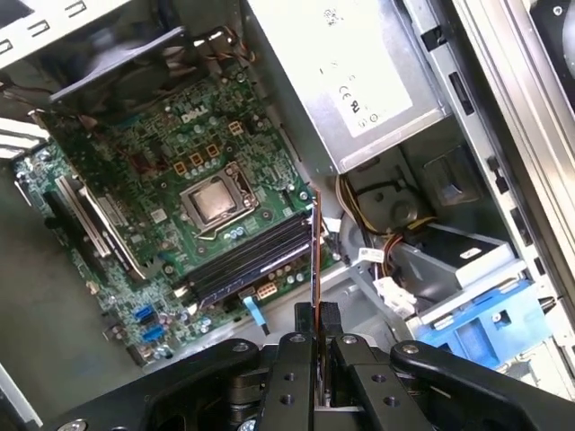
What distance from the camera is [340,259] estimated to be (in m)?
0.375

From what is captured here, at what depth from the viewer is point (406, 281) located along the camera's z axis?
368 mm

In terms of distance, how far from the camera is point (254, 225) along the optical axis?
1.194 ft

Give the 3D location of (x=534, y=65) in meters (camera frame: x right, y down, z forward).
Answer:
(0.264, -0.166, 0.377)

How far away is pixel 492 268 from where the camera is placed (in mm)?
233

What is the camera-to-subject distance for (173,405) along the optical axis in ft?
0.294

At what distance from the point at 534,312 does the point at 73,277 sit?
39.2 centimetres

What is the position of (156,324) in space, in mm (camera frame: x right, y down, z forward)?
(-136, 109, 367)

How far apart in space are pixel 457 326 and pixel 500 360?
0.039 metres

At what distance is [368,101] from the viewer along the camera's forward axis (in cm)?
21.7

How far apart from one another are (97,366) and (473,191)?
341mm

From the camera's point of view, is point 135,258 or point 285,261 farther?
point 285,261

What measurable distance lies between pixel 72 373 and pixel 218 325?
0.444 feet

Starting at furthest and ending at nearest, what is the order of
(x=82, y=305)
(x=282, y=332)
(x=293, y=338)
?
(x=282, y=332)
(x=82, y=305)
(x=293, y=338)

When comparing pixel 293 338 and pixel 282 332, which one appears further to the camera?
pixel 282 332

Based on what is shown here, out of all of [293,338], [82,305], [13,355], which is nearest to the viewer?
[293,338]

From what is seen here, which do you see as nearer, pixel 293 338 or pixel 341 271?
pixel 293 338

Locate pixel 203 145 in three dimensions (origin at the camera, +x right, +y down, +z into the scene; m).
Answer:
(-0.084, -0.073, 0.352)

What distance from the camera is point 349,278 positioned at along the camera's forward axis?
0.390m

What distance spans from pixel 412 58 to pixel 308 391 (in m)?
0.205

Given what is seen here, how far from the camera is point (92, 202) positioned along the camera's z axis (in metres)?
0.283

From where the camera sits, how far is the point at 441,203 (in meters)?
0.229

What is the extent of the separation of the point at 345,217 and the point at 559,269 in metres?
0.193
